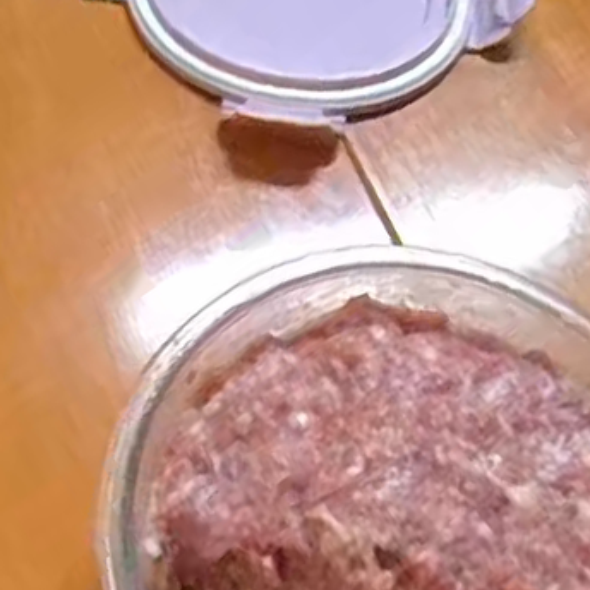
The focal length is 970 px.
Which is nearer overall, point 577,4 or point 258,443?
point 258,443

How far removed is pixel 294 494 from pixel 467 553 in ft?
0.157

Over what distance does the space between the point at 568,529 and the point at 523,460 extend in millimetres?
22

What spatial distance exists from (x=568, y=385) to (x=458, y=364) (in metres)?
0.033

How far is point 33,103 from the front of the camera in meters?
0.408

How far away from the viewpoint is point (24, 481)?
320 mm

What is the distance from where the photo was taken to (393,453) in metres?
0.278

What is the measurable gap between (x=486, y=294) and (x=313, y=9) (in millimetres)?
209

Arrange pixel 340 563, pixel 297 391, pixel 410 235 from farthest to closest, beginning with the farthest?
pixel 410 235
pixel 297 391
pixel 340 563

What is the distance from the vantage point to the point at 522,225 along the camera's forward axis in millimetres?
397

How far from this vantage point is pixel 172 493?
0.266m

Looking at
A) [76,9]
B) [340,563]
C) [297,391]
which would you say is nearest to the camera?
[340,563]

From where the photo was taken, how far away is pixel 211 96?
1.376 feet

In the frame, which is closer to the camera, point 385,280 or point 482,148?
point 385,280

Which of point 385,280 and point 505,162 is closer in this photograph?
point 385,280

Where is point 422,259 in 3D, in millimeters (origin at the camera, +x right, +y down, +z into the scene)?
(40, -11, 309)

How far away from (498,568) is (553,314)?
8.2cm

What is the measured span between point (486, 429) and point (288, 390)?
0.191 ft

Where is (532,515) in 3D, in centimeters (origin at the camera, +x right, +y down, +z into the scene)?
(6.5, 6.0, 27.4)

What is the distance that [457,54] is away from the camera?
17.78 inches

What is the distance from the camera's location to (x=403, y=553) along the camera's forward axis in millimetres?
261

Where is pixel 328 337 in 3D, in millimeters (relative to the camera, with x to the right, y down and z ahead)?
(10, 13, 302)

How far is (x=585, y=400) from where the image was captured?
0.977ft
